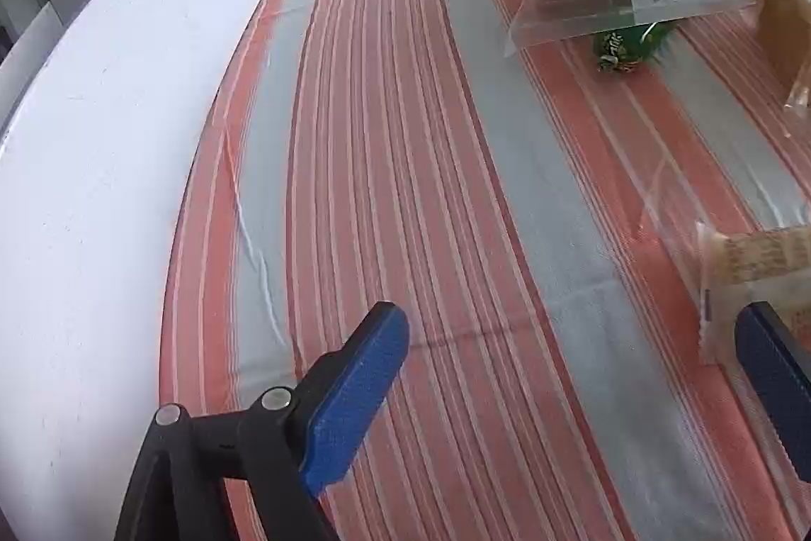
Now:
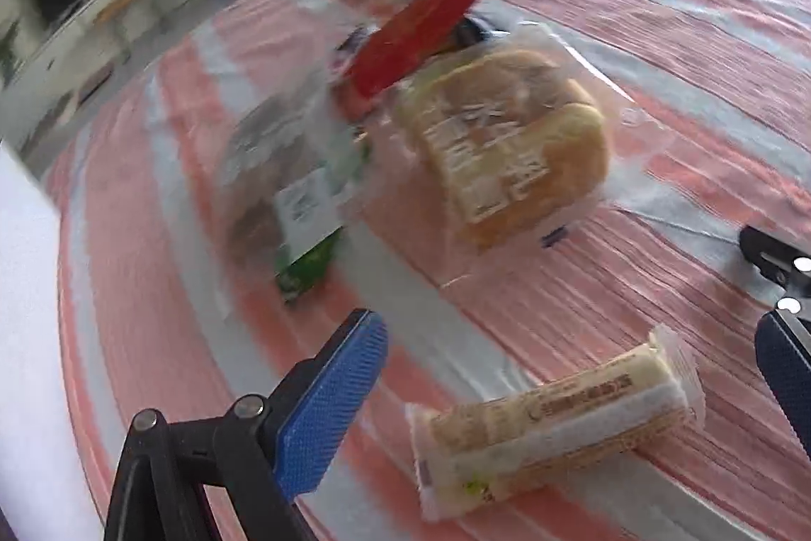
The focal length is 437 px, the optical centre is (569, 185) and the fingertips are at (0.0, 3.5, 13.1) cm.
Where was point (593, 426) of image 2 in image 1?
out of view
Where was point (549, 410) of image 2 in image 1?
out of view
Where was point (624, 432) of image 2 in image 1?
out of view
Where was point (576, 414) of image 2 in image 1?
out of view
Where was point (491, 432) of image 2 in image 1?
[789, 258]
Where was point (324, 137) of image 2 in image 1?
out of view
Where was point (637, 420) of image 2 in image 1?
out of view
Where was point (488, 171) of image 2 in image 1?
out of view
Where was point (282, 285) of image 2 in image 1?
[607, 46]
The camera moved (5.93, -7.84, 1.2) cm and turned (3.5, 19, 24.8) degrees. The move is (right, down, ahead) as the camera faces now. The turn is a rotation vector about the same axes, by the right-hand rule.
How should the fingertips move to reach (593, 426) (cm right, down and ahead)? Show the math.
Same point in image 1: out of view, so can't triangulate
Depth by eye ≈ 12.8 cm
Right of the camera ≈ 0.8 cm
Down from the camera ≈ 7.9 cm
From the fingertips = (right, down, depth) - fingertips = (0.8, 7.9, 12.8) - (0.0, 3.5, 13.1) = (0.8, 4.4, -0.3) cm
Would the fingertips close on that exact spot? no
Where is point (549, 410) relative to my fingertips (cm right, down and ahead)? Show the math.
Same point in image 1: out of view, so can't triangulate
Depth by eye ≈ 13.1 cm
Right of the camera ≈ -0.6 cm
Down from the camera ≈ 7.5 cm
From the fingertips = (right, down, depth) - fingertips = (-0.6, 7.5, 13.1) - (0.0, 3.5, 13.1) = (-0.6, 4.0, 0.0) cm
Would the fingertips close on that exact spot? no
